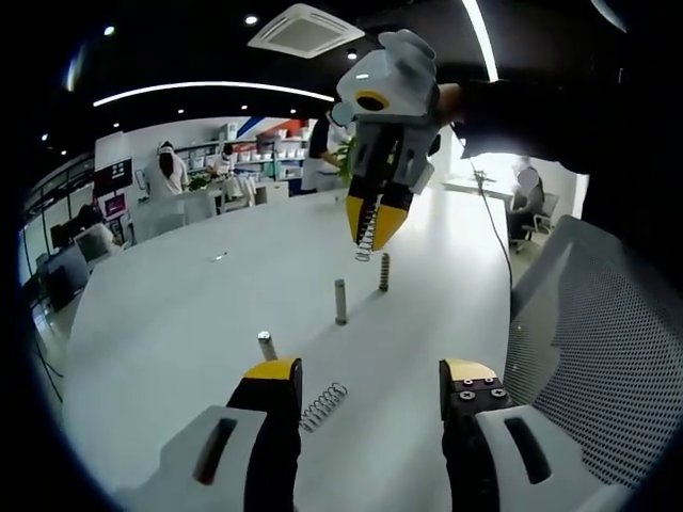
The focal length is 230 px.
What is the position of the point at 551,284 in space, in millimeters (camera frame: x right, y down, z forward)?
(277, 32, 234)

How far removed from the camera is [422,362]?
216mm

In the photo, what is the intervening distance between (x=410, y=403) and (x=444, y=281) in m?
0.255

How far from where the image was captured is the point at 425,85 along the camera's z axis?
5.09 inches

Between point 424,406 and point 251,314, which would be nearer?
point 424,406

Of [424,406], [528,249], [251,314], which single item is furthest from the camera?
[528,249]

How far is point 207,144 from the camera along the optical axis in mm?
2785

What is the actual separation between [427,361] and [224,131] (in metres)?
4.357

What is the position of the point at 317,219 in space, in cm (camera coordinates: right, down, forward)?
(-14.5, -15.4, 78.7)

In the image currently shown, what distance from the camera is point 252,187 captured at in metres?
2.310

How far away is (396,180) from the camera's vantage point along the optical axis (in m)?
0.193

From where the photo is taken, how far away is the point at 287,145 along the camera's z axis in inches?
147.85

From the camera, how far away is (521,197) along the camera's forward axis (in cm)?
245.9

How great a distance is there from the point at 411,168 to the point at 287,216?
2.391 feet

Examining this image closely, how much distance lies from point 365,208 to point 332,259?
25.5cm

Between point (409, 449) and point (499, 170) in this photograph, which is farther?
point (499, 170)

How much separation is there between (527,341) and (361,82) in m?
0.326

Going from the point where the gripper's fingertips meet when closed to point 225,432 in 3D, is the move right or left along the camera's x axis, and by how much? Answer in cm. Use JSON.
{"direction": "left", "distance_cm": 4.5}

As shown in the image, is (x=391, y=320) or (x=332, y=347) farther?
(x=391, y=320)

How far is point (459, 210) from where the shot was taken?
3.335 feet

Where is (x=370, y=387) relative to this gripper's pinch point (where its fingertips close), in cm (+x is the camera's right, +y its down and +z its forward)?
(0.9, 5.9, 7.2)

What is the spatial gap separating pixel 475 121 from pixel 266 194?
2.797m

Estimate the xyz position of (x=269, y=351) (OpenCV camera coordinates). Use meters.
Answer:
(-0.078, 0.079, 0.176)

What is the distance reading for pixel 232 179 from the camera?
82.50 inches

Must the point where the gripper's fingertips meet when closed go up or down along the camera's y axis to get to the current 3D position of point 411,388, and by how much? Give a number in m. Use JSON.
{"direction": "down", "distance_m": 0.061}

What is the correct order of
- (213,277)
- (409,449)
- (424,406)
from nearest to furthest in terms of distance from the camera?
(409,449) < (424,406) < (213,277)

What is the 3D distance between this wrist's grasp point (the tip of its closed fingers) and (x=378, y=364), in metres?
0.112
